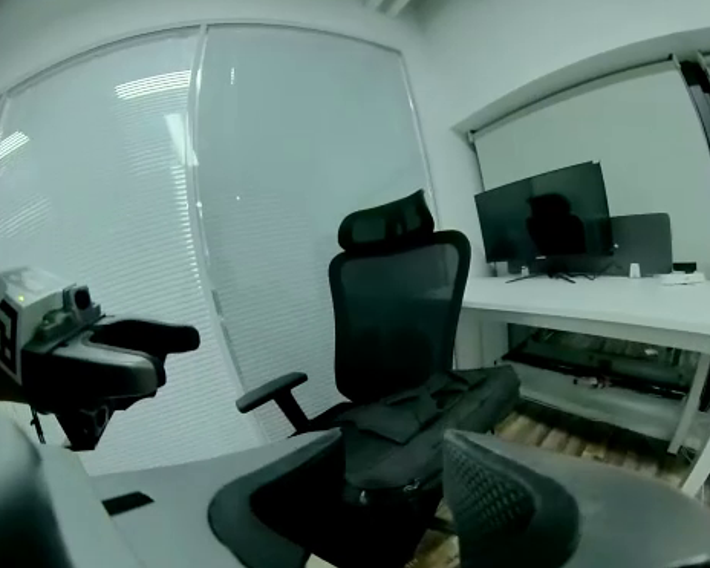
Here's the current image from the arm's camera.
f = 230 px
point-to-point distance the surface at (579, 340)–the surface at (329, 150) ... 239.2 cm
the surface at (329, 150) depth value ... 108.0 cm
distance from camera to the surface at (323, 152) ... 106.8 cm
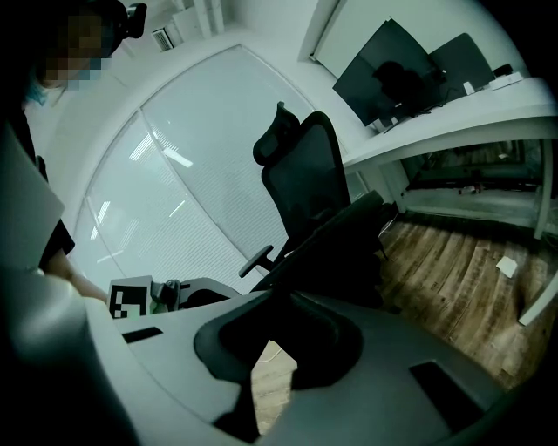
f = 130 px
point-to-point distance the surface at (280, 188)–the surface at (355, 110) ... 81.7 cm
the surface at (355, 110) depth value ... 70.0 cm
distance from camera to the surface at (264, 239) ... 99.0 cm
